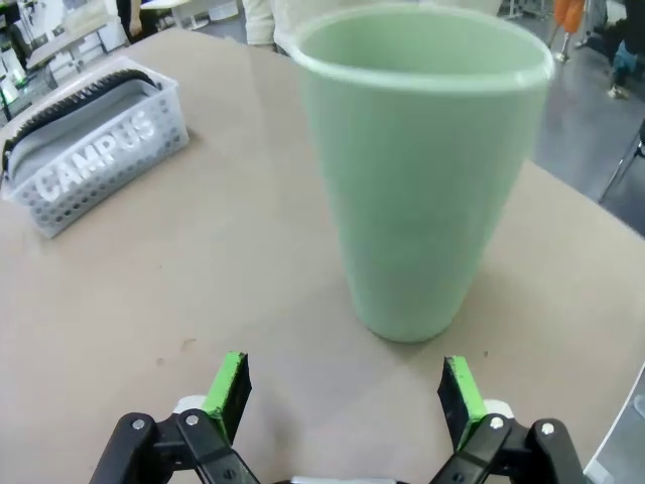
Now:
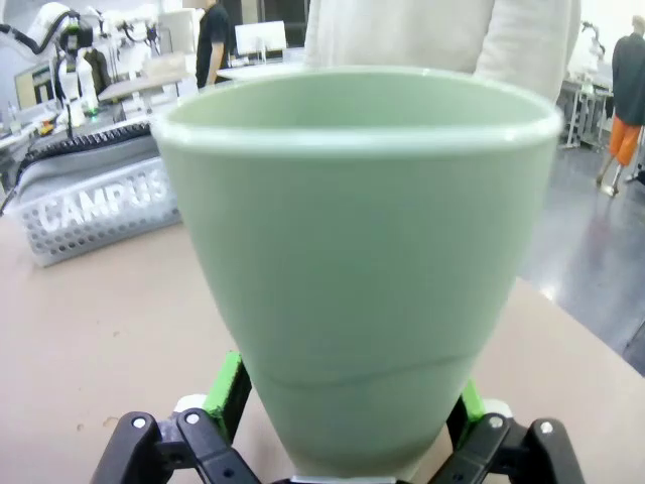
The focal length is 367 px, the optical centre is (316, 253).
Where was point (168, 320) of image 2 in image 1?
[205, 241]
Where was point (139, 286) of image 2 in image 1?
[161, 222]
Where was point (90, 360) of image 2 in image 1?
[142, 303]
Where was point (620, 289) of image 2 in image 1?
[584, 150]
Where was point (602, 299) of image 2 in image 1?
[568, 161]
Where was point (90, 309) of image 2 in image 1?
[119, 258]
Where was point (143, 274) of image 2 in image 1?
[160, 210]
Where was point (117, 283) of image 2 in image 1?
[137, 226]
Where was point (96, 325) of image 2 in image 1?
[133, 270]
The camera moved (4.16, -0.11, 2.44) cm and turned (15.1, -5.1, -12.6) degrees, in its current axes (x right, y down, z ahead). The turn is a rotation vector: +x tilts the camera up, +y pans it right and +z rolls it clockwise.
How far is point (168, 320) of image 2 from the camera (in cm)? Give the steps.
Match in image 1: (205, 241)
Lens distortion: too large to triangulate
Estimated depth ≈ 24.3 cm
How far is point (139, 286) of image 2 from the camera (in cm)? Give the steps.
Match in image 1: (161, 222)
Lens distortion: too large to triangulate
Estimated depth ≈ 27.9 cm
